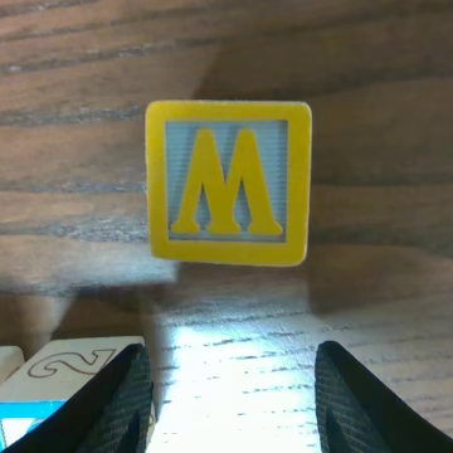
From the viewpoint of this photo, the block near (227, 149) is three inches away.
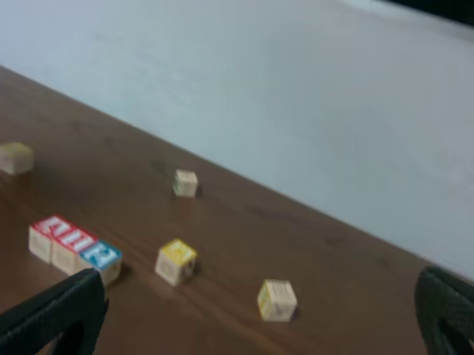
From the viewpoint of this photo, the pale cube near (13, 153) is sixteen inches away.
